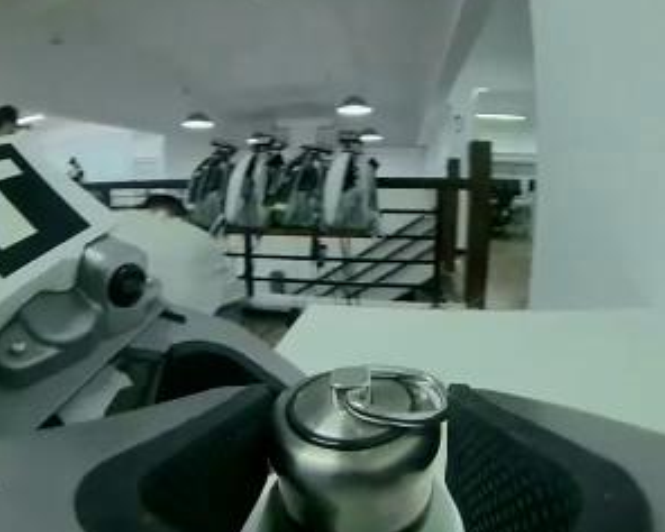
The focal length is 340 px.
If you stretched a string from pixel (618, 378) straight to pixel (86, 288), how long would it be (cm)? ~46.9 centimeters
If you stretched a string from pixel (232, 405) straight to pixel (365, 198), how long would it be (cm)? ~162.4 centimeters
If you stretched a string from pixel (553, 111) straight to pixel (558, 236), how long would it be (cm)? ~37.1 centimeters
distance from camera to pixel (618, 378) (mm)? Approximately 305 millimeters.
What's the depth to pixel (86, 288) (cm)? Maybe 11.4 centimeters.
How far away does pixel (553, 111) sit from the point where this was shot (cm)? The camera is 80.4 centimeters from pixel (553, 111).
